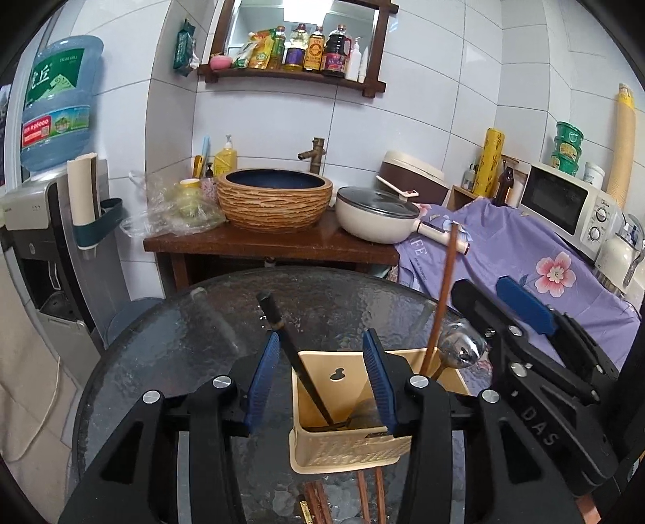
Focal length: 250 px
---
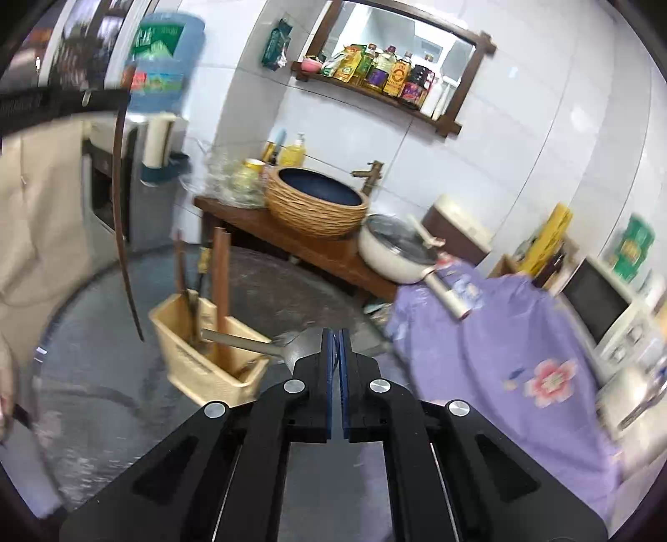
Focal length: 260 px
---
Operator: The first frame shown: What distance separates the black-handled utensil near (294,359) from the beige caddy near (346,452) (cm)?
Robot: 10.3 centimeters
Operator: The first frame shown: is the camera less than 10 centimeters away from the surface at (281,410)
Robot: No
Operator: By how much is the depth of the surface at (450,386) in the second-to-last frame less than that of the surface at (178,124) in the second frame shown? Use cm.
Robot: 53.2 centimeters
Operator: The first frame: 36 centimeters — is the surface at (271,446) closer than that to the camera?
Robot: Yes
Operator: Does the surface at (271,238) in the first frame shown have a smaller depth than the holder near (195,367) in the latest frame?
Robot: No
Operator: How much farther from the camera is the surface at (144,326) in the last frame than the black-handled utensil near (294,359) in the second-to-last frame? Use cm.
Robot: 22.3 centimeters
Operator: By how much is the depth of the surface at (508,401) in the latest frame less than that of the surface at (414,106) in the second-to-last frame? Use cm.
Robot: 37.6 centimeters
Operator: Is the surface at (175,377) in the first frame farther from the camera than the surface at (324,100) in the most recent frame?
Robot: No
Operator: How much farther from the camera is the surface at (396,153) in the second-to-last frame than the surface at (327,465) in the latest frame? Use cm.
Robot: 55.1 centimeters
